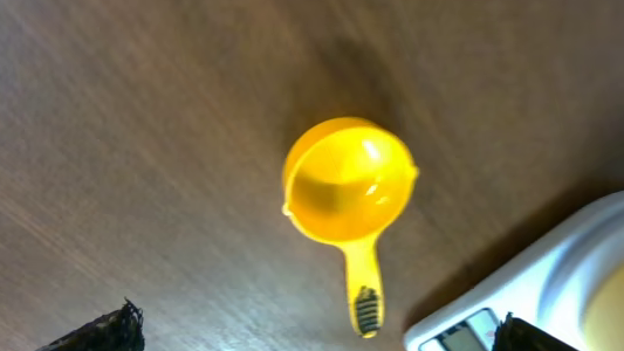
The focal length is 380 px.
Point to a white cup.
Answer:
This photo doesn't show any white cup.
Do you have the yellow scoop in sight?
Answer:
yes
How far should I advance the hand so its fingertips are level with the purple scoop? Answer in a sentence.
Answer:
I can't see the purple scoop here.
